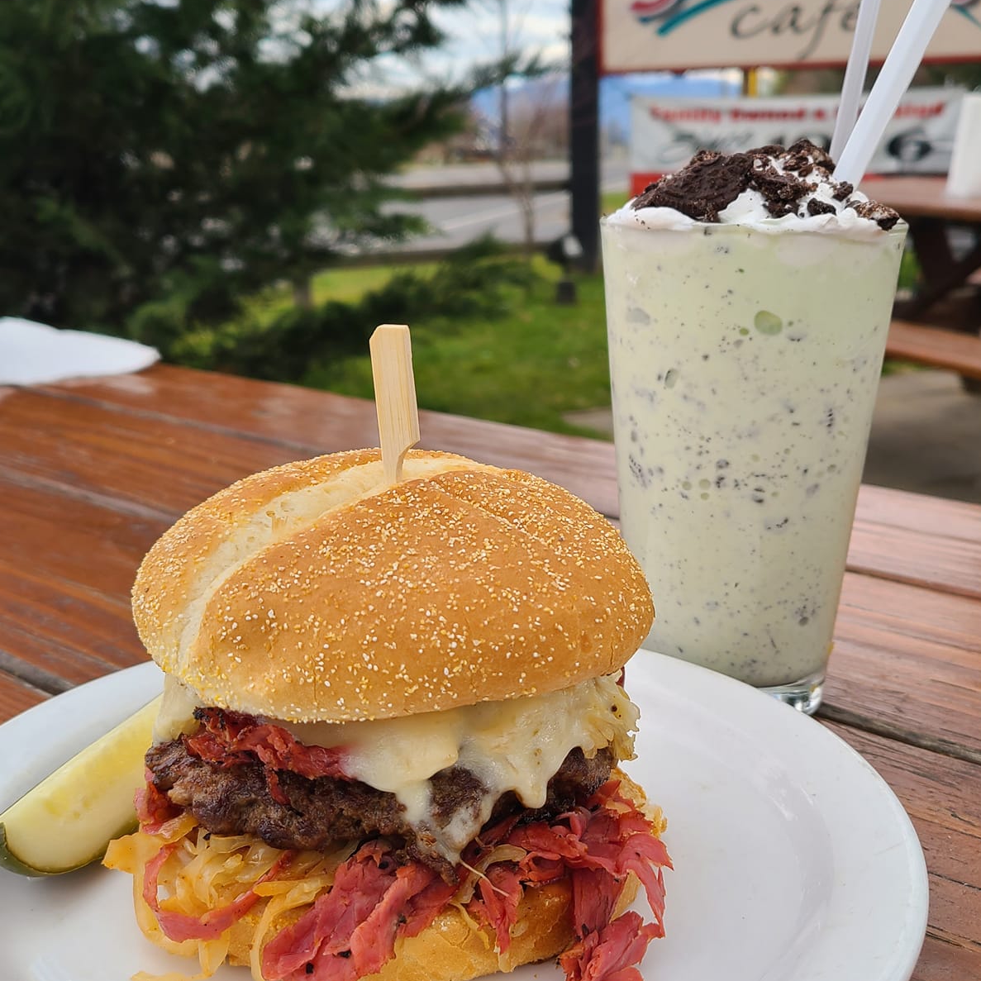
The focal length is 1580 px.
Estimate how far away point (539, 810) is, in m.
0.384
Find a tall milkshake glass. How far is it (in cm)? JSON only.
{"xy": [745, 424], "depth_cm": 44.5}
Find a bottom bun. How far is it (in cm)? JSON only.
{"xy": [469, 941], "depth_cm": 34.9}
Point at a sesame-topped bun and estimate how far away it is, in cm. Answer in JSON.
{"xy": [387, 588], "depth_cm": 36.2}
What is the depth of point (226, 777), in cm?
38.0
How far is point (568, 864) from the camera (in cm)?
36.6
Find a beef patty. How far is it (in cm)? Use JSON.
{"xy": [339, 799], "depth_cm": 37.1}
